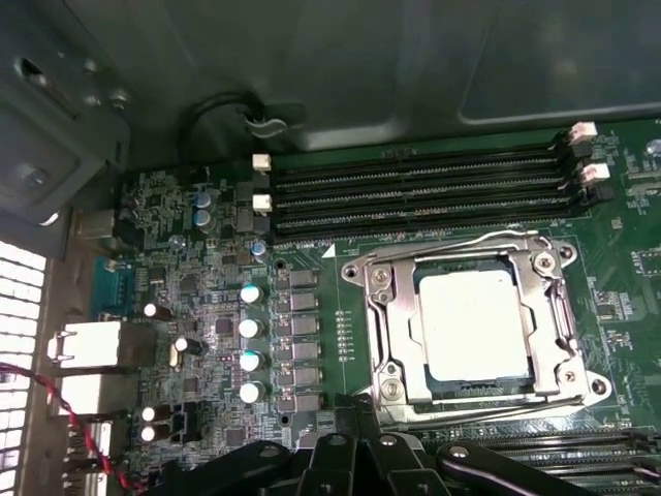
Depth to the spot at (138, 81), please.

Around 15.2 centimeters.

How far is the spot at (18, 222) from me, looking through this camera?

Estimated at 14.5 centimeters.

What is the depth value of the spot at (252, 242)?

Around 19.1 centimeters.

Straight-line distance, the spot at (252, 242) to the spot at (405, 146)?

Looks like 8.8 centimeters.

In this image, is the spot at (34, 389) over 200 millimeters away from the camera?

nope

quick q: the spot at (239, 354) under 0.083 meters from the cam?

nope

